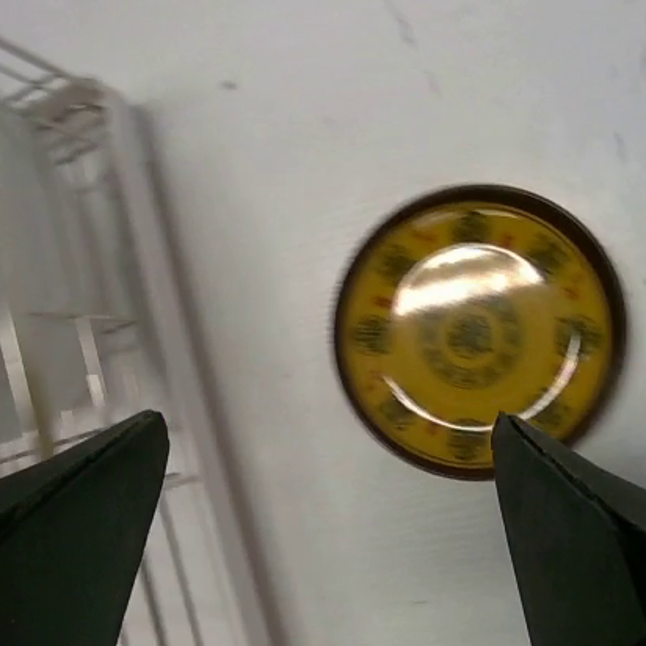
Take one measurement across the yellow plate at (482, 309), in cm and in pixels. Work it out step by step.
Real size: about 15.0 cm
Edge pixels: (344, 386), (612, 269)
Size in the image = sqrt((612 - 344)^2 + (386 - 269)^2) = 292 px
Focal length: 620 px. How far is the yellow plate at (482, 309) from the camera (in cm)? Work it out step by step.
Depth = focal length * real size / size in the image = 620 * 15.0 / 292 = 31.8 cm
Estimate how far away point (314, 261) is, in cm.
35.9
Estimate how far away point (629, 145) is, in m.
0.301
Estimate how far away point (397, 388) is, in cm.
34.1
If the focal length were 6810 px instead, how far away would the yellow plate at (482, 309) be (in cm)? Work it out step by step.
Depth = focal length * real size / size in the image = 6810 * 15.0 / 292 = 349.8 cm
